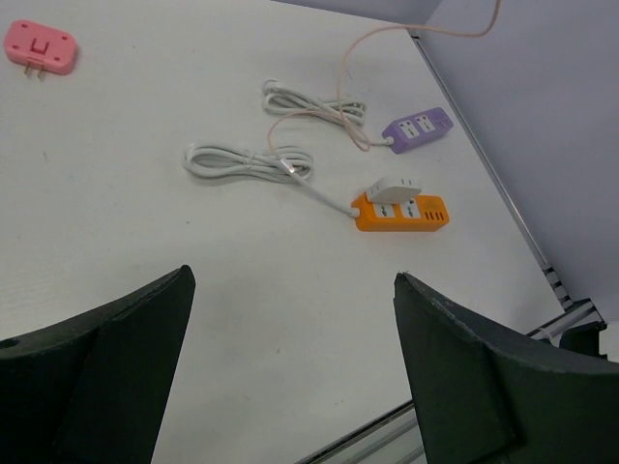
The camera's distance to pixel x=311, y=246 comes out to 49.8 cm.
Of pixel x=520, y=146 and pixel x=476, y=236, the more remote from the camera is pixel x=520, y=146.
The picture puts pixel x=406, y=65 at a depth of 79.1 cm.
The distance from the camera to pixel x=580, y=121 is 67.4 cm.
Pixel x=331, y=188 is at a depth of 55.6 cm.
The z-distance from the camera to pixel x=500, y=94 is 78.6 cm.
